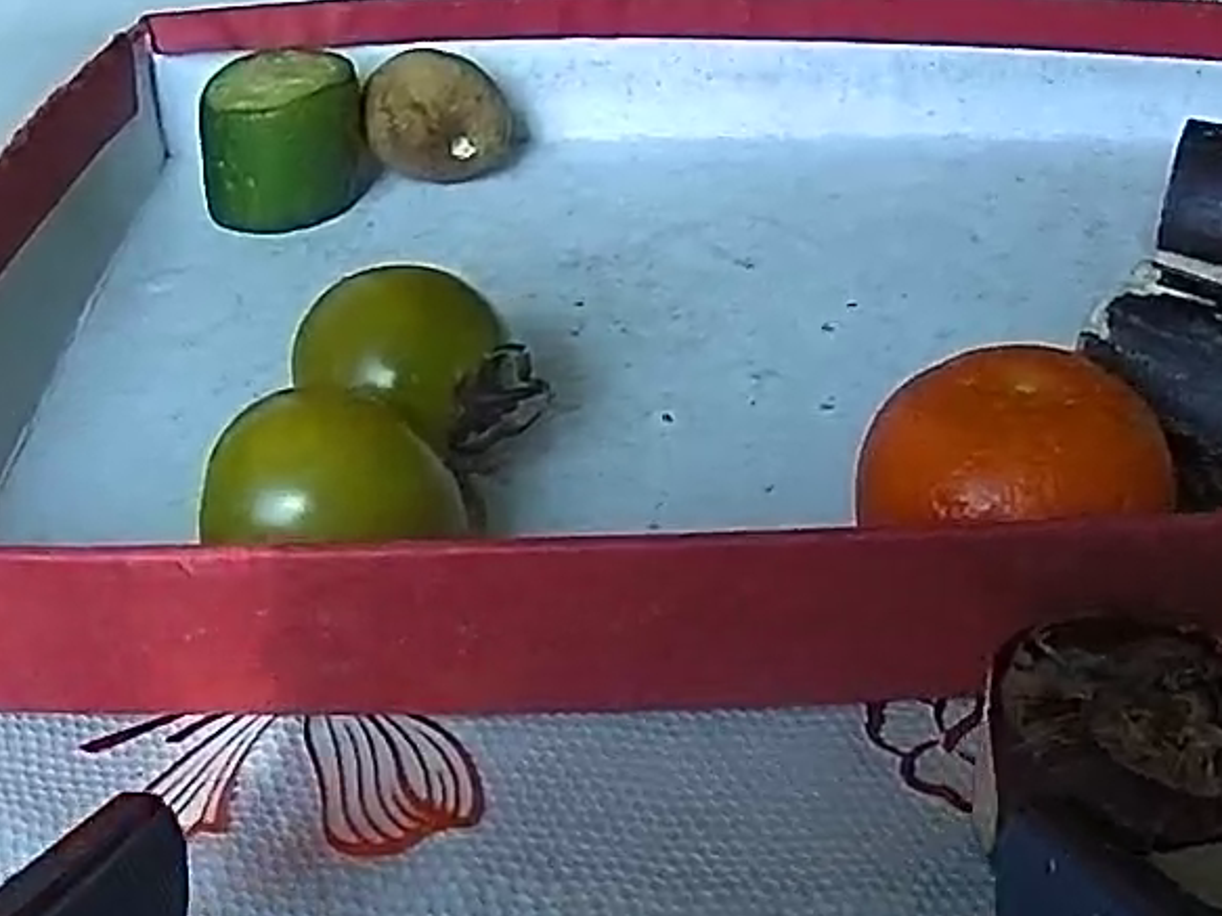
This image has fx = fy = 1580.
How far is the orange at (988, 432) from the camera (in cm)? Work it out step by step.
Actual size ≈ 3.9 cm
Opposite edges: (866, 437), (1157, 427)
Size in the image = √((1157 - 866)² + (437 - 427)²) = 291 px
Distance = focal length × actual size / size in the image = 1580 × 3.9 / 291 = 21.2 cm
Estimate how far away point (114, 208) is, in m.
0.31
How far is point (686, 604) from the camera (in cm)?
18.0
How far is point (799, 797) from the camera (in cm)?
18.7
